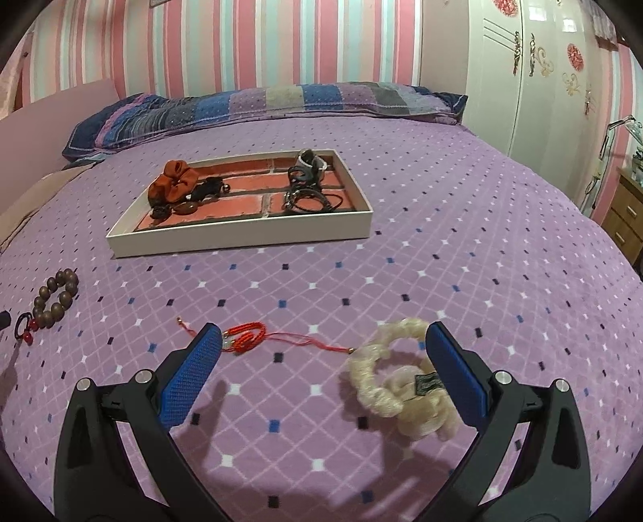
### Is the white tray seen at x=240, y=237 less than 0.58 m from the camera? Reply YES or NO.
YES

### Which is closer to where the photo was taken from, the cream scrunchie seen at x=396, y=380 or the patchwork pillow seen at x=261, y=104?
Should be the cream scrunchie.

### For the orange scrunchie seen at x=170, y=183 and the bed seen at x=443, y=260, whose distance to the camera is larger?
The orange scrunchie is farther.

### Is the spot at x=433, y=337 at less than 0.2 m from the camera? Reply YES or NO.
YES

